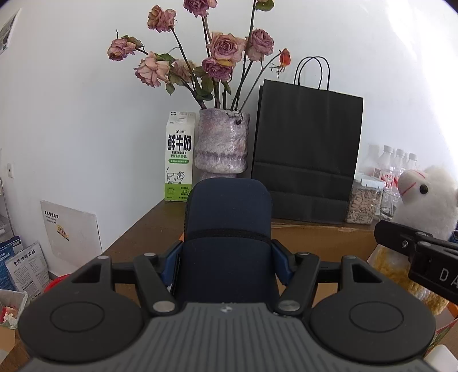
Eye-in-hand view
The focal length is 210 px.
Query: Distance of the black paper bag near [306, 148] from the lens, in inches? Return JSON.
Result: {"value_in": 18.7}
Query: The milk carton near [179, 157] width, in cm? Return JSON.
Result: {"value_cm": 7.1}
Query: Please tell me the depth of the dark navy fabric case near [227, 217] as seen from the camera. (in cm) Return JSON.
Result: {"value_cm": 14.8}
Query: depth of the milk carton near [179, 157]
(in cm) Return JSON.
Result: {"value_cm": 53.0}
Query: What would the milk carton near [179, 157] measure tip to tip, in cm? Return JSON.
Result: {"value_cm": 23.7}
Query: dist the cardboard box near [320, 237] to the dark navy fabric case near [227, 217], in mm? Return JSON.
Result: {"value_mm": 233}
